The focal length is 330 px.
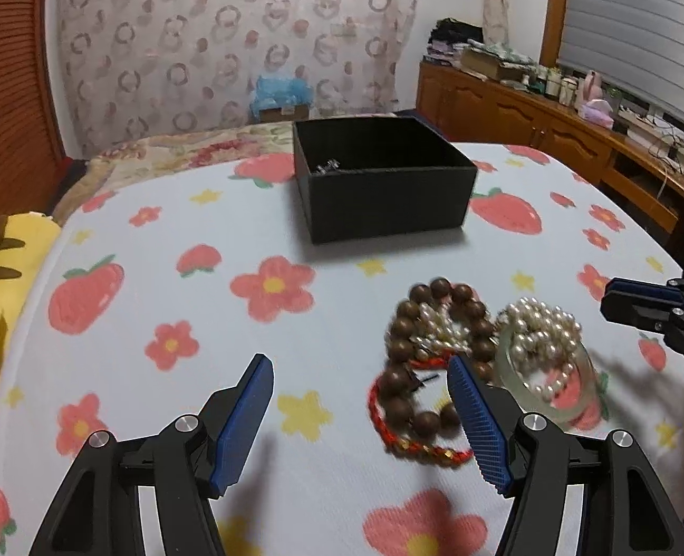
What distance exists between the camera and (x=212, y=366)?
16.2 centimetres

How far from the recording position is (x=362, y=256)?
228mm

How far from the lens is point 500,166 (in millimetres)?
360

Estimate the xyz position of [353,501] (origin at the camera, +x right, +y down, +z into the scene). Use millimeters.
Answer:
(4, 96, 115)

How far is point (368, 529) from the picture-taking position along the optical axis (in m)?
0.105

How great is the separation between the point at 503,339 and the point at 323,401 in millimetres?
101

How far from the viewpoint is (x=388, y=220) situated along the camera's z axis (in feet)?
0.768

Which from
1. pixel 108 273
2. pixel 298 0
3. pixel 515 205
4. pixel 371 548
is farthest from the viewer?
pixel 298 0

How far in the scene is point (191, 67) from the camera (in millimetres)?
1484

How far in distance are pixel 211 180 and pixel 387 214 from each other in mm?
198

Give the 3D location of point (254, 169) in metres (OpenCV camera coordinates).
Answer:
(-0.095, -0.117, 0.327)

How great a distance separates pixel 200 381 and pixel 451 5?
2550 millimetres

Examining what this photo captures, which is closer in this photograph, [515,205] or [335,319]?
[335,319]

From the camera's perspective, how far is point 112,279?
20.7 centimetres

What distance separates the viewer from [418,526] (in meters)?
0.105

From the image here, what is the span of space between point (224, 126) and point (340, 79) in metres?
0.807

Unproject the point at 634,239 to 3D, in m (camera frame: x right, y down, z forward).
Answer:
(0.345, -0.045, 0.265)

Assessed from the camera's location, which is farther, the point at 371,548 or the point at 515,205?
the point at 515,205

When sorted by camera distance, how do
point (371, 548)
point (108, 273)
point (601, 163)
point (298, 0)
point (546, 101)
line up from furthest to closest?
1. point (298, 0)
2. point (546, 101)
3. point (601, 163)
4. point (108, 273)
5. point (371, 548)

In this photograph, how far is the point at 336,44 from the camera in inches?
65.46

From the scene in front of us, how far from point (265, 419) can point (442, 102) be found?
7.167 feet

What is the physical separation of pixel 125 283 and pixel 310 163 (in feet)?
0.662

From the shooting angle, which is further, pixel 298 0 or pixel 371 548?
pixel 298 0
